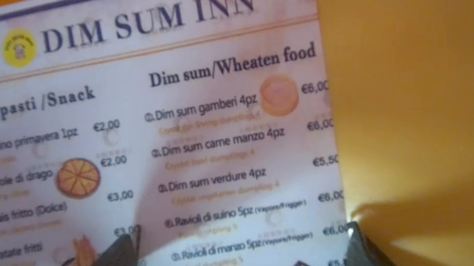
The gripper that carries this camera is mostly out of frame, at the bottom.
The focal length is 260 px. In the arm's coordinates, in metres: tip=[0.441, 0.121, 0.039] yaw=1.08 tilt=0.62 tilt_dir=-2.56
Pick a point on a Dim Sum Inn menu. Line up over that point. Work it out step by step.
Dim Sum Inn menu: at (138, 100)
Going straight down, the gripper lands at: (241, 250)
Offset right in the picture: about -0.036 m
Offset up in the picture: about 0.050 m
Picture right, in the arm's axes = (cos(yaw), sin(yaw)) = (cos(1.08), sin(1.08)) = (0.471, 0.882)
Picture up, in the arm's axes = (-sin(yaw), cos(yaw)) = (-0.882, 0.471)
Move = offset right * picture right + offset up * picture up = -0.036 * (0.471, 0.882) + 0.050 * (-0.882, 0.471) = (-0.061, -0.008) m
Target = tip + move = (0.441, 0.121) + (-0.061, -0.008) = (0.380, 0.113) m
Distance to move = sqrt((-0.061)^2 + (-0.008)^2) = 0.062 m
Lined up before moving (within 0.02 m)? 0.062 >= 0.02, so no
